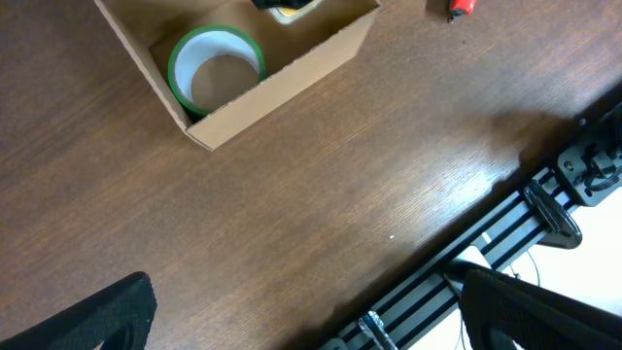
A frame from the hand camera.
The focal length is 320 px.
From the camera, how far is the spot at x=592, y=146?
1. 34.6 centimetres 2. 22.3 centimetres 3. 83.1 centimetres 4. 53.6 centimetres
1
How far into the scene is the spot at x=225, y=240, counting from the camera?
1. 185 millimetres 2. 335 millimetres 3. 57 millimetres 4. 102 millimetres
2
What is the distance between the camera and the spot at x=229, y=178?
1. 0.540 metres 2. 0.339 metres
2
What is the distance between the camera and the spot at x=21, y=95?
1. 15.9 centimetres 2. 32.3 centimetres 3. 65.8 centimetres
2
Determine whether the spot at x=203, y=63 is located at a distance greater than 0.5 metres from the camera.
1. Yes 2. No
2
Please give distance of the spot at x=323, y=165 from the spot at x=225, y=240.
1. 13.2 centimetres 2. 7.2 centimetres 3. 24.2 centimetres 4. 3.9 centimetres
1
